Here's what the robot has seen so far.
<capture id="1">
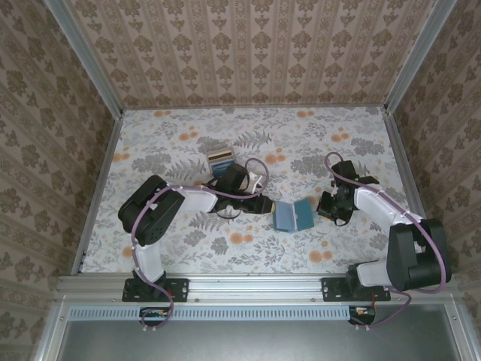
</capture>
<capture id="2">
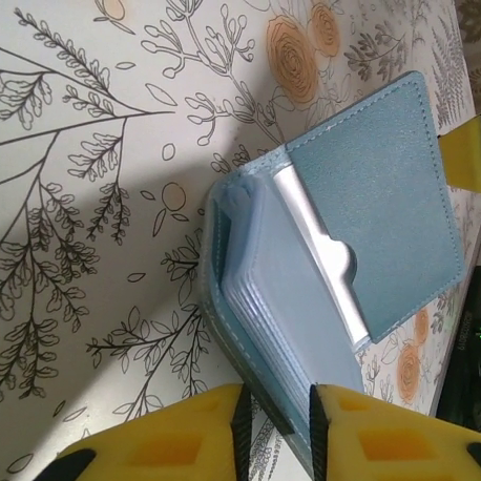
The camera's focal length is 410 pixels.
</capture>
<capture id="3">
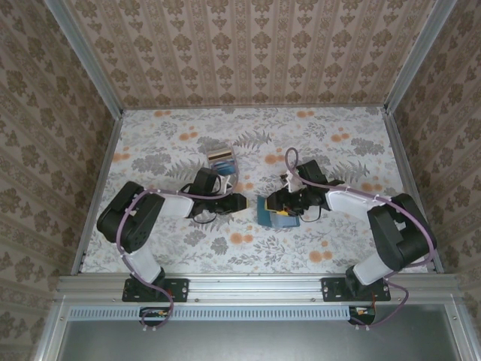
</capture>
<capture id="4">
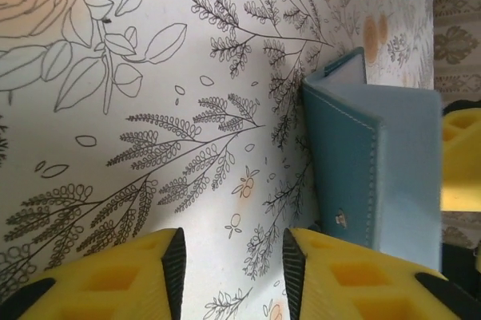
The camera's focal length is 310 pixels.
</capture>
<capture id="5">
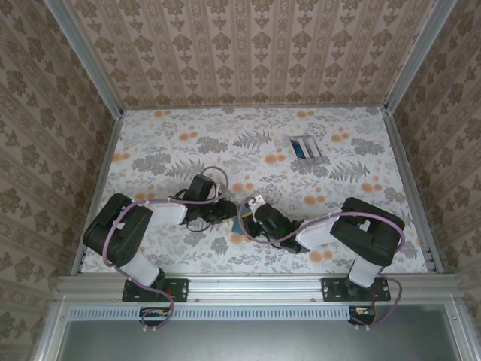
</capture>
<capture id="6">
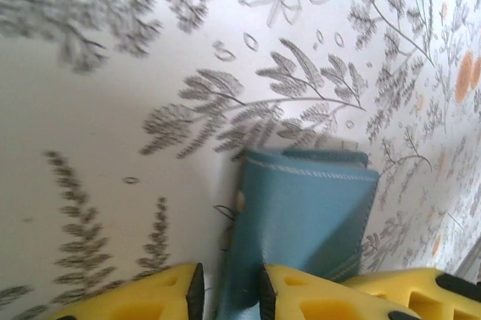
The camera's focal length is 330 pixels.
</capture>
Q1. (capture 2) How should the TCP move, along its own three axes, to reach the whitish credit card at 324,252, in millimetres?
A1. It's 17mm to the right, 3mm up and 73mm forward.

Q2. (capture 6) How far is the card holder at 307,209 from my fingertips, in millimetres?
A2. I'd put it at 30mm.

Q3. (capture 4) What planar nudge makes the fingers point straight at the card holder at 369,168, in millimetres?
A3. You'd go 49mm to the right and 10mm up.

